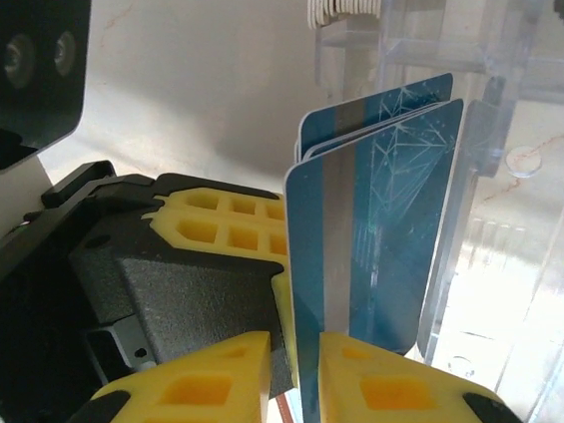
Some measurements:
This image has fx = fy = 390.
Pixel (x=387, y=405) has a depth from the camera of 71mm.
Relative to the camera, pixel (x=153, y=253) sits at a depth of 82mm.
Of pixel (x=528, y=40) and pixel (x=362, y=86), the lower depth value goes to pixel (x=528, y=40).
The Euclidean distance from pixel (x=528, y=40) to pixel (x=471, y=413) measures 98mm.
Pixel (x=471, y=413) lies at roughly 57mm from the camera.
